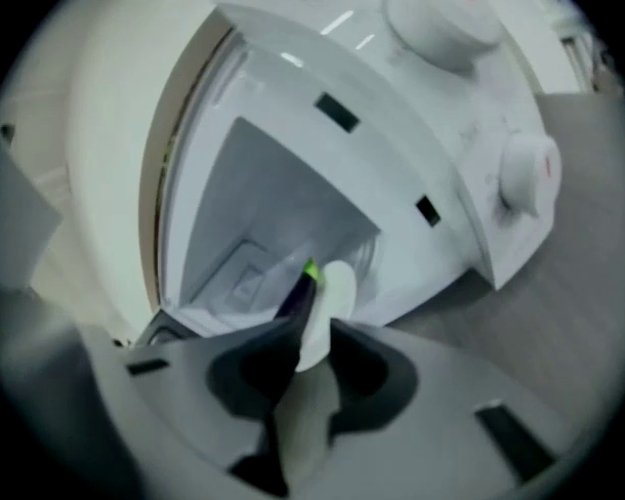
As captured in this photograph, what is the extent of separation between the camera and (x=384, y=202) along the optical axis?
8.2 centimetres

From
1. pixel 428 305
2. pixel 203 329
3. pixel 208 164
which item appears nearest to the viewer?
pixel 208 164

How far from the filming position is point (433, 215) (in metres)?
0.08

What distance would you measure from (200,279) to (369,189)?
0.957ft

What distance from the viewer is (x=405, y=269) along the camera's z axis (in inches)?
4.88

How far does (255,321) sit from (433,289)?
0.977 ft

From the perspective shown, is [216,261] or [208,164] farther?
[216,261]

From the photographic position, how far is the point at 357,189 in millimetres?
80

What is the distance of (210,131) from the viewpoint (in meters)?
0.07

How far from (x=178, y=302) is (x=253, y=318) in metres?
0.15

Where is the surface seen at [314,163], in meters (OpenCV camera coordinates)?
(0.001, -0.046, 0.075)

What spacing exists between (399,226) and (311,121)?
0.256 feet

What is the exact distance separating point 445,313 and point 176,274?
0.922 ft

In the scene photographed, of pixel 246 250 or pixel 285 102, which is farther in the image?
pixel 246 250

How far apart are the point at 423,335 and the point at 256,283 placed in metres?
0.35

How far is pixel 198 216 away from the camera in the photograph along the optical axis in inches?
4.18

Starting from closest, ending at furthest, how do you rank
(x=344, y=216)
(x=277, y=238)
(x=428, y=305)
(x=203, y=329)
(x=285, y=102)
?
(x=285, y=102)
(x=428, y=305)
(x=203, y=329)
(x=344, y=216)
(x=277, y=238)

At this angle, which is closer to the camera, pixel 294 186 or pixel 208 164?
pixel 208 164

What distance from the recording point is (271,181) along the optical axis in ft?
1.00

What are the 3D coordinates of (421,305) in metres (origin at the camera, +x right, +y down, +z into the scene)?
(0.114, 0.059, 0.137)

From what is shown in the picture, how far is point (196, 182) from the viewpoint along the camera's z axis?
0.278 ft

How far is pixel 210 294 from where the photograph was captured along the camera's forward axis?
0.25 metres

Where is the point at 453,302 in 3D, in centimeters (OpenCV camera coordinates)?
(13.1, 5.0, 11.0)
